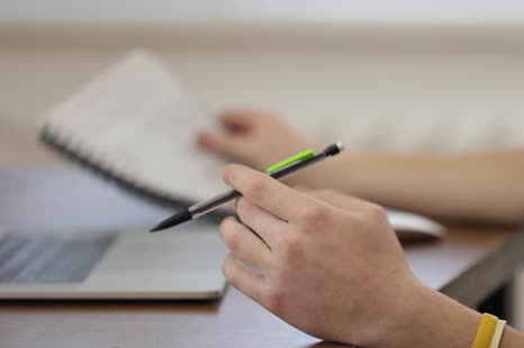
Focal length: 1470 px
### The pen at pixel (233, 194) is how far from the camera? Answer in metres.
0.923 metres

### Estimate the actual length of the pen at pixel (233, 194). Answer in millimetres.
135 millimetres

